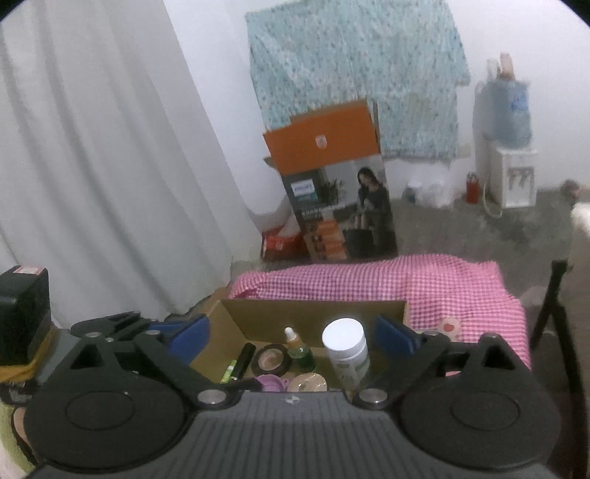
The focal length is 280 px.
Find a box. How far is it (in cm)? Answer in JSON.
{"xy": [326, 158], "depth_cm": 102.0}
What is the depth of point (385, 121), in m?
1.415
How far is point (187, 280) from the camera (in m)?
1.379
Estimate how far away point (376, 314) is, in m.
0.336
